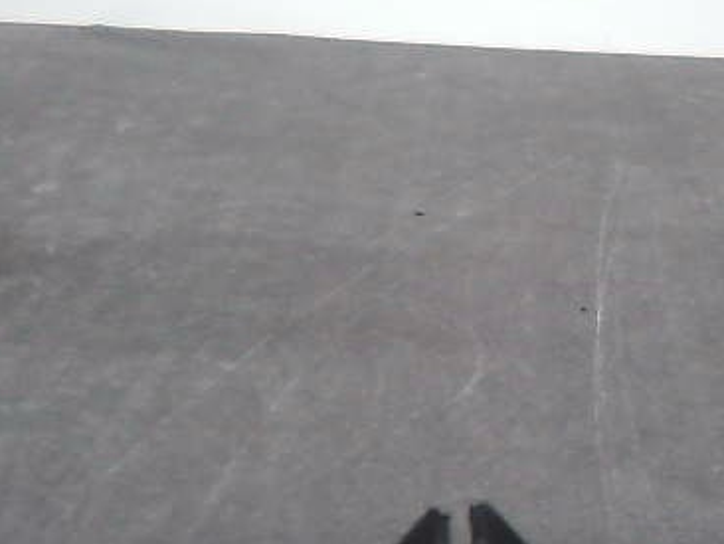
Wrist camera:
Query: Need the closer of point <2, 323> and point <376, 179> to the camera.
(A) point <2, 323> (B) point <376, 179>
Result: (A)
Query: Find the depth of point <442, 184>.
(A) 36.8 inches (B) 19.1 inches (C) 9.9 inches
Result: (B)
Query: Tell which is farther away: point <374, 509> or point <48, 406>.
(A) point <374, 509> (B) point <48, 406>
Result: (B)
Query: Point <509, 42> is how far from the camera?
(A) 27.8 inches (B) 57.0 inches
Result: (A)
Query: Let me know whether point <76, 95> is farther from the camera than 60 inches.
(A) Yes (B) No
Result: (B)
